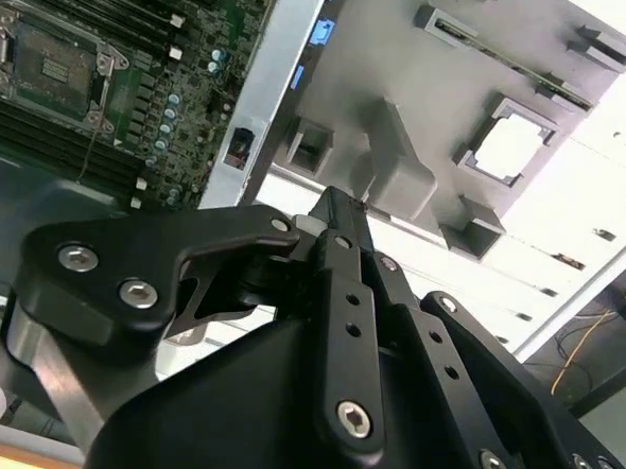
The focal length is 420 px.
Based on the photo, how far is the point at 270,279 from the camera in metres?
0.11

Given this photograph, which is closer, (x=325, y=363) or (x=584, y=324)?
(x=325, y=363)

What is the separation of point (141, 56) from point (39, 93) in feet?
0.30

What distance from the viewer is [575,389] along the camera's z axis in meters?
1.75

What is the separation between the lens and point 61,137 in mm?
348

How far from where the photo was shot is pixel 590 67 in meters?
0.32

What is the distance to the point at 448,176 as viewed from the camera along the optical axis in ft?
1.22

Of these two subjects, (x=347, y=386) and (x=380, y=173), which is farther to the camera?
(x=380, y=173)

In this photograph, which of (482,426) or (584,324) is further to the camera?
(584,324)

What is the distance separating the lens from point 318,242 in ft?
0.40

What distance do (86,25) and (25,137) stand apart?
0.11 meters

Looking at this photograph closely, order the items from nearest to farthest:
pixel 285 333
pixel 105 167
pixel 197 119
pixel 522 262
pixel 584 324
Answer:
pixel 285 333
pixel 197 119
pixel 105 167
pixel 522 262
pixel 584 324

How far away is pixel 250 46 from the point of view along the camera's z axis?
0.31 meters

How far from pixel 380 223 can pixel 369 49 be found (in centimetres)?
15.9

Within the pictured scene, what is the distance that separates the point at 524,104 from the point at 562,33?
0.05 m

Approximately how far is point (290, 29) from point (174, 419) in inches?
5.93

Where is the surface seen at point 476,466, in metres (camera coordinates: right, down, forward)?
(0.025, 0.035, 0.064)

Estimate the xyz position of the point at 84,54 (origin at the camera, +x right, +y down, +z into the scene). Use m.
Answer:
(-0.173, -0.136, 0.312)

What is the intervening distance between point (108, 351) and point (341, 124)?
309 mm

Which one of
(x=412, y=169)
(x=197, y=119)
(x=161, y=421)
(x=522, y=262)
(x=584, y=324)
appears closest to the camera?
(x=161, y=421)

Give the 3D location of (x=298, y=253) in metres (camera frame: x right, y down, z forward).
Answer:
(-0.004, 0.005, 0.115)

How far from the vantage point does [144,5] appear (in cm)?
29.4

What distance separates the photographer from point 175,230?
91 mm
